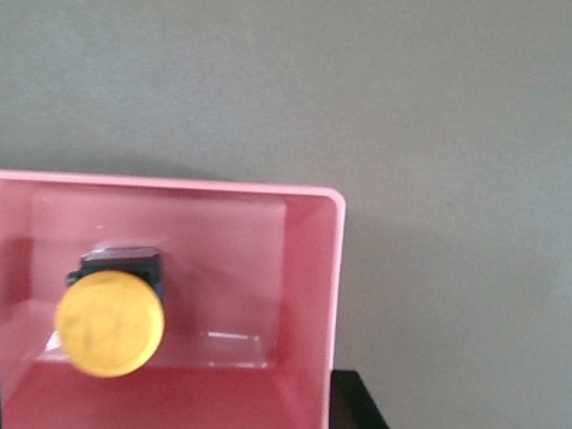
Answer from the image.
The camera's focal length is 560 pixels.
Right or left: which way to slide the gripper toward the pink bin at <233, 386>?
Right
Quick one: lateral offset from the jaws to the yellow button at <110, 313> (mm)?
Left by 24 millimeters
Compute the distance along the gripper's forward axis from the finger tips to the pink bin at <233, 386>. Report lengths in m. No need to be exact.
About 0.11 meters
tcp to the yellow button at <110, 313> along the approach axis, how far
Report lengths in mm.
About 42 millimeters
